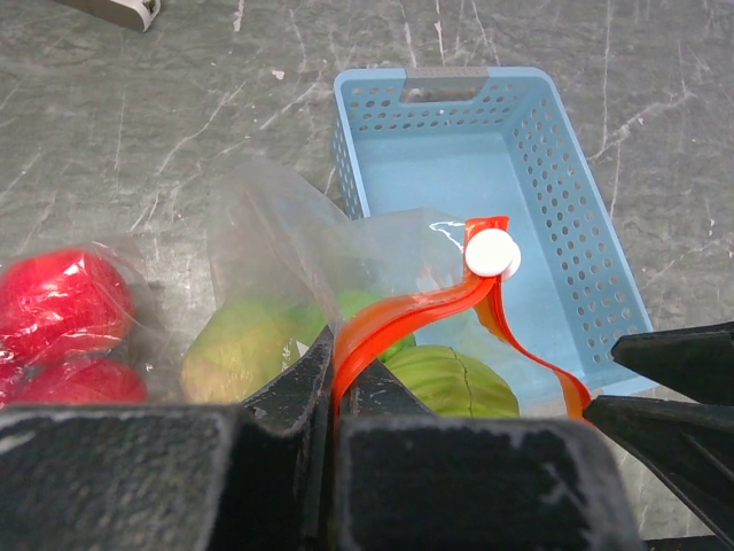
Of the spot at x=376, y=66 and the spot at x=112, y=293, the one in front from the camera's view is the spot at x=112, y=293.
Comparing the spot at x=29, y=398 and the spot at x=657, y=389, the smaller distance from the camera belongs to the spot at x=29, y=398.
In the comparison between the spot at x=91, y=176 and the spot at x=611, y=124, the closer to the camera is the spot at x=91, y=176.
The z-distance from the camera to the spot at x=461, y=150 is 46.7 cm.
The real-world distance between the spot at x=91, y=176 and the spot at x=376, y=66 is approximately 30.1 cm.
